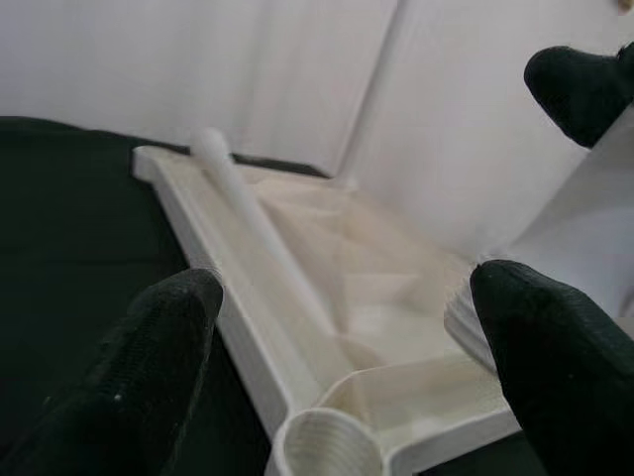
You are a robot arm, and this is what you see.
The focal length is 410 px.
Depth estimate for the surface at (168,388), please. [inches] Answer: 2.7 inches.
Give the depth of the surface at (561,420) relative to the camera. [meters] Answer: 0.066 meters.
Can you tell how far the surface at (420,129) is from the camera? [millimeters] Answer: 857 millimeters.
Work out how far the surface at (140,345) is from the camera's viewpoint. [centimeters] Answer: 6.6 centimeters.
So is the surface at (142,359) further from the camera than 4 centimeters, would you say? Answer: Yes.
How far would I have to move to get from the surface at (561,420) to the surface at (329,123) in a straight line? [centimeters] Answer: 90.3 centimeters.
